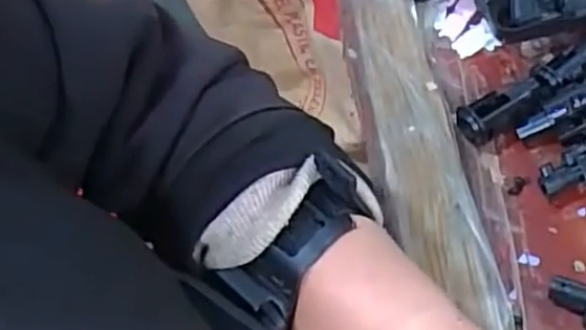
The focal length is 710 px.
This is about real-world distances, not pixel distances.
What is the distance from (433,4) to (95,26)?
0.790 feet

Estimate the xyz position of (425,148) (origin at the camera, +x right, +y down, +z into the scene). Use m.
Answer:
(0.074, -0.009, 0.390)

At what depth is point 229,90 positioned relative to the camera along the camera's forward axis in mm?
306

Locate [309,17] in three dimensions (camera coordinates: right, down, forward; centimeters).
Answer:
(2.6, -20.3, 98.1)

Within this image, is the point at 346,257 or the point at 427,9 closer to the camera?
the point at 346,257

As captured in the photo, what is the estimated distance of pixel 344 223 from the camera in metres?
0.28

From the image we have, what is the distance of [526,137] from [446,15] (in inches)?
4.43

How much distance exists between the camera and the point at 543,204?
381 mm

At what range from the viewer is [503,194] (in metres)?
0.39

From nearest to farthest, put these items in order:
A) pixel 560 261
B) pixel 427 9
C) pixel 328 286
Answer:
pixel 328 286
pixel 560 261
pixel 427 9

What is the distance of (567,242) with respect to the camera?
36.5cm

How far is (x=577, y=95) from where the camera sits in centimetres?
38.6

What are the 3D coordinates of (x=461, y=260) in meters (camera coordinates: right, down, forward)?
(0.087, 0.049, 0.359)

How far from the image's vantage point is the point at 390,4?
0.46 meters

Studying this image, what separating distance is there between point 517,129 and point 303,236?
180mm

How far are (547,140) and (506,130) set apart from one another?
1.01 inches

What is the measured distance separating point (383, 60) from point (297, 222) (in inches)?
7.42

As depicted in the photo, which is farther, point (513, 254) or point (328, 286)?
point (513, 254)

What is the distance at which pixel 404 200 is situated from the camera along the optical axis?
385 mm

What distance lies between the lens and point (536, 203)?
0.38 metres

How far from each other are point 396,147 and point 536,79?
0.309 feet

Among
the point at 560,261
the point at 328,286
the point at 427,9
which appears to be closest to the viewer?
the point at 328,286
